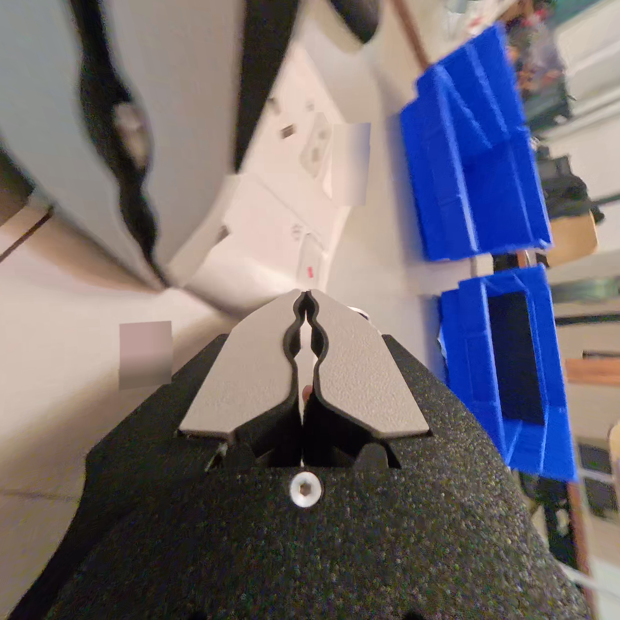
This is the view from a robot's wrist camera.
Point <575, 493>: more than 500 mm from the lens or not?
Yes.
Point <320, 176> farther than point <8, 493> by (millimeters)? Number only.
120
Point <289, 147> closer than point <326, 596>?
No.
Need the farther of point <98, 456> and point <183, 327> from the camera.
point <183, 327>
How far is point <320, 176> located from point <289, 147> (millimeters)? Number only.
31
